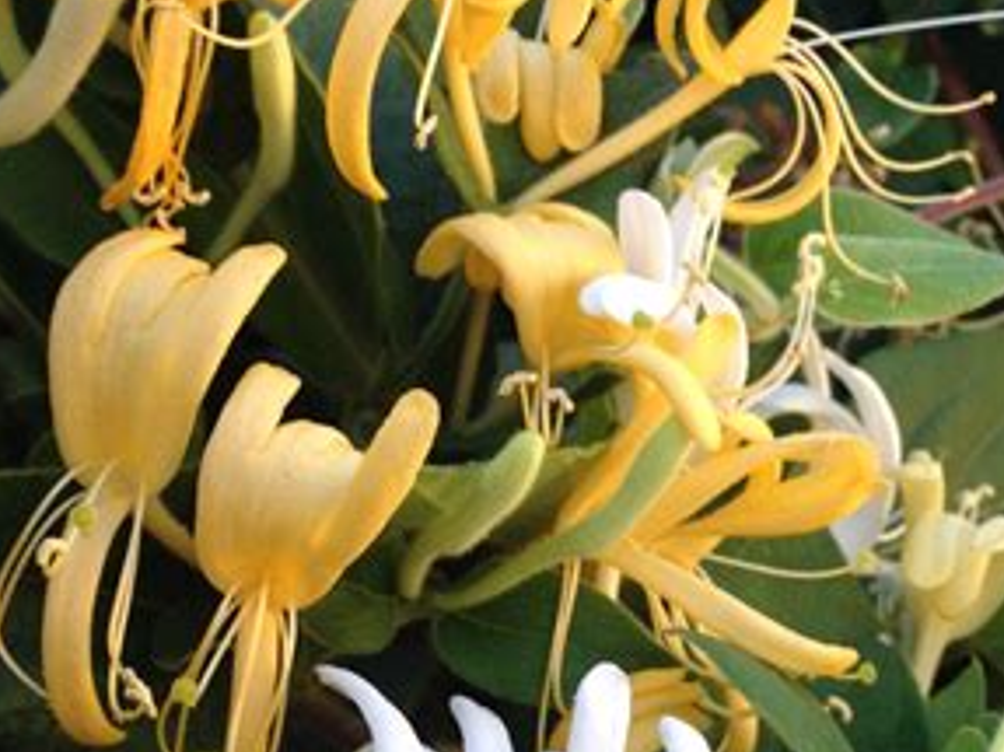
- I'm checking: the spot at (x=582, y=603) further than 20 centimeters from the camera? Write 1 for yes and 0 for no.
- 1
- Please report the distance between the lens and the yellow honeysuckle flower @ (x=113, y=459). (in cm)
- About 27.4 centimeters
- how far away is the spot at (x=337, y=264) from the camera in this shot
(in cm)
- About 30.3 centimeters
